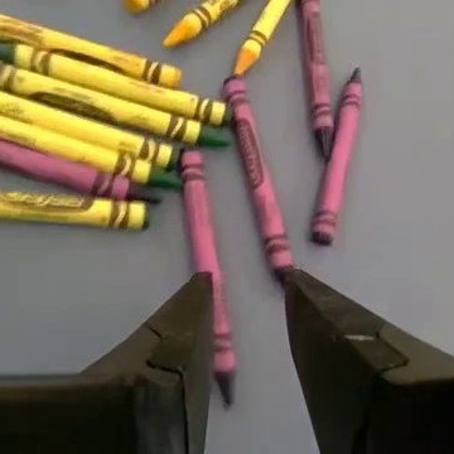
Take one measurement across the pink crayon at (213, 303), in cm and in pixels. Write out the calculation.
Physical size: about 9.1 cm
Opposite edges: (187, 150), (230, 403)
Size in the image = sqrt((230 - 187)^2 + (403 - 150)^2) = 257 px
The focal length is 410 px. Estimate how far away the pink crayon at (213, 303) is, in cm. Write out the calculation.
Depth = focal length * physical size / size in the image = 410 * 9.1 / 257 = 14.5 cm
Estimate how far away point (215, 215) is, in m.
0.157
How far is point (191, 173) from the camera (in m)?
0.153
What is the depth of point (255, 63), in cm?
18.2
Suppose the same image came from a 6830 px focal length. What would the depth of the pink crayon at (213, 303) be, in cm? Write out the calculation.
Depth = focal length * physical size / size in the image = 6830 * 9.1 / 257 = 241.8 cm
